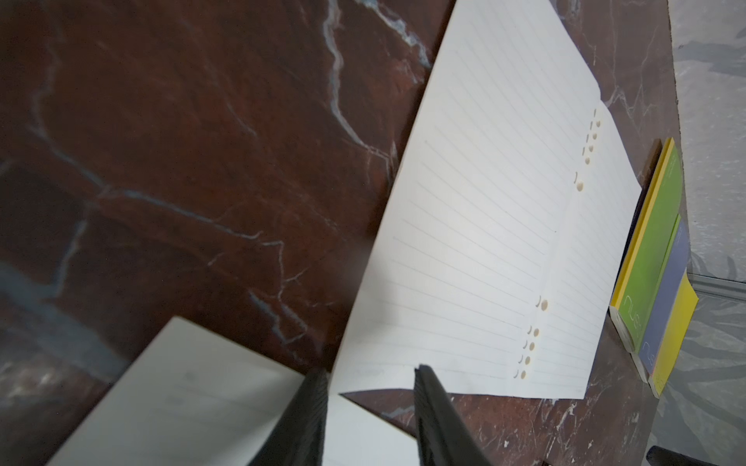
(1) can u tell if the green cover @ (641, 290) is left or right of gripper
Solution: right
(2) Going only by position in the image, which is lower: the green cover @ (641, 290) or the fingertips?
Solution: the fingertips
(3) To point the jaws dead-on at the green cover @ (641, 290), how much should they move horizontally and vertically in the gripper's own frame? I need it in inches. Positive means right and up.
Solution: 12.8, -4.4
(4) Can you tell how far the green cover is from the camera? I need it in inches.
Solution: 12.3
